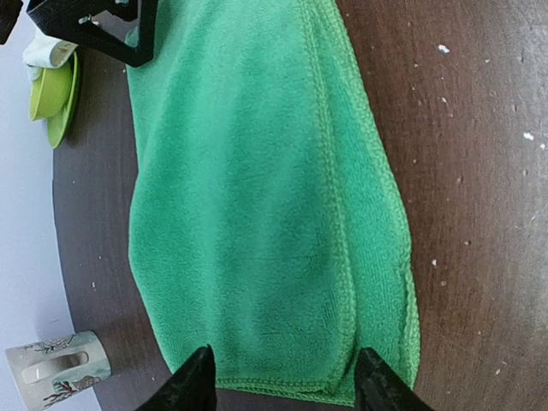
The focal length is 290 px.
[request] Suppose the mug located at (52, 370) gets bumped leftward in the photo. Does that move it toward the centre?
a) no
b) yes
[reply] a
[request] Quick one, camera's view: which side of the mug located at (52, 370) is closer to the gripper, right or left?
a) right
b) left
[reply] a
